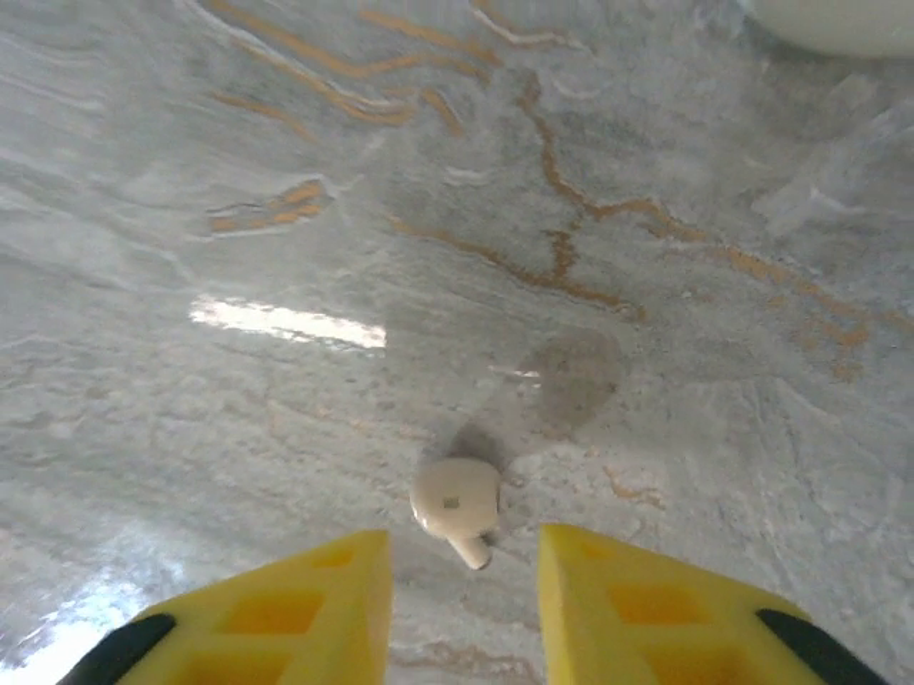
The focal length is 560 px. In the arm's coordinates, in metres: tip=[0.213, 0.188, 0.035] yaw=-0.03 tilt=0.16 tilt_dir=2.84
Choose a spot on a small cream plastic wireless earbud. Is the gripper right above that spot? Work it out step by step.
Small cream plastic wireless earbud: pixel (454, 488)
Going straight down, the gripper lands at: (478, 486)
Offset right in the picture: about -0.005 m
Offset up in the picture: about 0.000 m
Picture right, in the arm's axes = (cos(yaw), sin(yaw)) = (cos(-0.03), sin(-0.03)) = (1.000, -0.030)
Picture up, in the arm's axes = (-sin(yaw), cos(yaw)) = (0.030, 1.000)
Move = offset right * picture right + offset up * picture up = -0.005 * (1.000, -0.030) + 0.000 * (0.030, 1.000) = (-0.005, 0.000) m
Target = tip + move = (0.213, 0.188) + (-0.005, 0.000) = (0.208, 0.188) m
Distance to move = sqrt((-0.005)^2 + 0.000^2) = 0.005 m
Lined up (within 0.02 m)? 0.005 < 0.02, so yes
